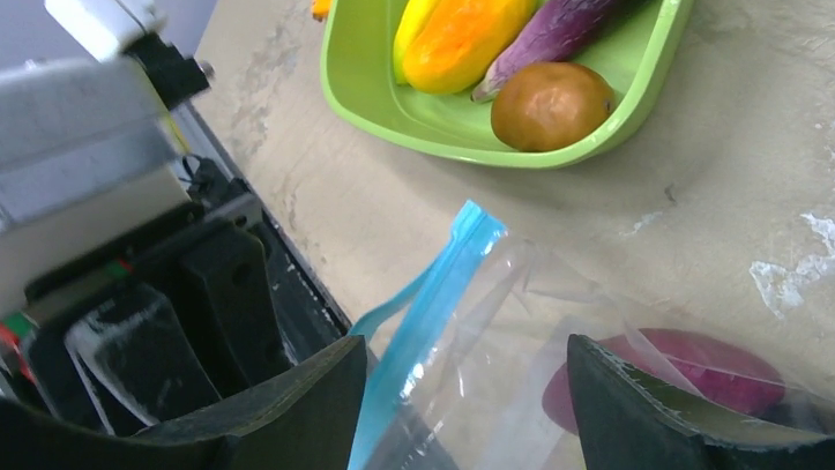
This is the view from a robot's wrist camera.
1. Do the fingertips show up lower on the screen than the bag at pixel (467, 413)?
no
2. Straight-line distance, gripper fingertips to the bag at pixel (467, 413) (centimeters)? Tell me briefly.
approx 26cm
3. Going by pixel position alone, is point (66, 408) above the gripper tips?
no
